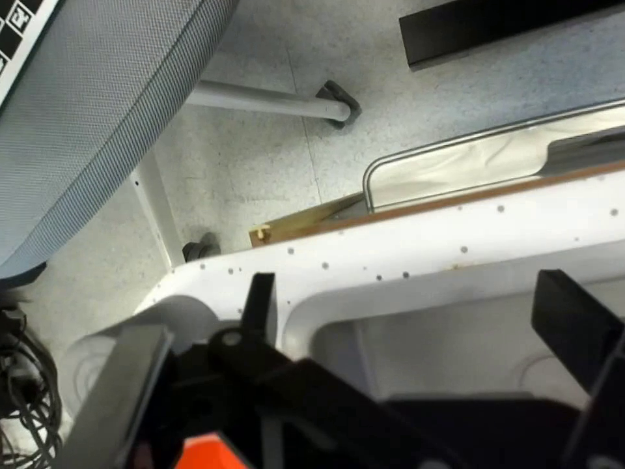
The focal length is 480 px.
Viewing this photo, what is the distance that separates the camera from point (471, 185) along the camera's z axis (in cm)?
31.7

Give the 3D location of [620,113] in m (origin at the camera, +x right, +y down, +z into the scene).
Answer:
(0.196, -0.077, 0.299)

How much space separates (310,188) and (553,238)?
0.609m

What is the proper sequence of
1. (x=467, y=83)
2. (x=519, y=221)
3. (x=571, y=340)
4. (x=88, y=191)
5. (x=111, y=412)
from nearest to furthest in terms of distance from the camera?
(x=111, y=412)
(x=571, y=340)
(x=519, y=221)
(x=88, y=191)
(x=467, y=83)

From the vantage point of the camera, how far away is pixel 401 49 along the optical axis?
72.8cm

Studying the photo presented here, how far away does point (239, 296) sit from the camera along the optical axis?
0.796 feet

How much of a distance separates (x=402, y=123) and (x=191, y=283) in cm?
56.9

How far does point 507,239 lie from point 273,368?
0.480 ft

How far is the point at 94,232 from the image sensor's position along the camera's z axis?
3.019ft

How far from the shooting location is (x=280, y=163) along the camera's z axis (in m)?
0.806

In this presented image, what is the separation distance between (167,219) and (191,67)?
0.458m

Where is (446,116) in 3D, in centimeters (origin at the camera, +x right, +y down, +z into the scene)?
(20.5, -18.0, 72.3)

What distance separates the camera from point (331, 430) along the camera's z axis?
0.079 metres

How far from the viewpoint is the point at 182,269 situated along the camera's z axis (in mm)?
249

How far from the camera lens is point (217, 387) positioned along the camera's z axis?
0.366ft

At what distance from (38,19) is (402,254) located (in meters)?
0.321

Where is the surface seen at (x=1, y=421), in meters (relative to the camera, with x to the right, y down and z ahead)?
(-0.651, 0.392, 1.022)

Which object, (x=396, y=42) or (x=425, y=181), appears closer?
(x=425, y=181)

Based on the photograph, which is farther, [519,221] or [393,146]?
[393,146]

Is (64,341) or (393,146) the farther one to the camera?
(64,341)

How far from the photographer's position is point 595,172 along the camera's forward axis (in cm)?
19.7

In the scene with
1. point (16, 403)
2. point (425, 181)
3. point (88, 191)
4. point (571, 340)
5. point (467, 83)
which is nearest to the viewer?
point (571, 340)

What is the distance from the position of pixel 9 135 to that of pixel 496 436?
41.4 cm
